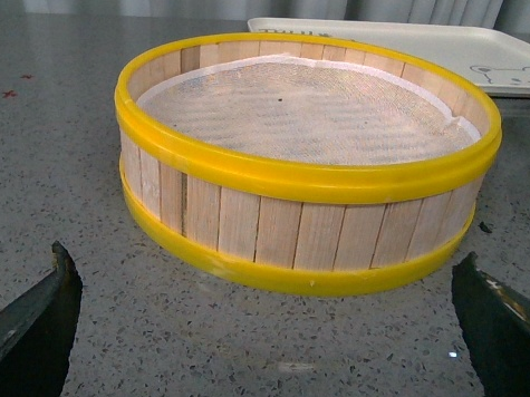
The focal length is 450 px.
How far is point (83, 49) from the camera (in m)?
0.540
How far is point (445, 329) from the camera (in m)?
0.191
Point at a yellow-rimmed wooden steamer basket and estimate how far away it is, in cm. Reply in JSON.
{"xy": [271, 223], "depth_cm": 18.7}
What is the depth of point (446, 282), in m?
0.217
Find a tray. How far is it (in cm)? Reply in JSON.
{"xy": [509, 67], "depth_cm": 56.2}
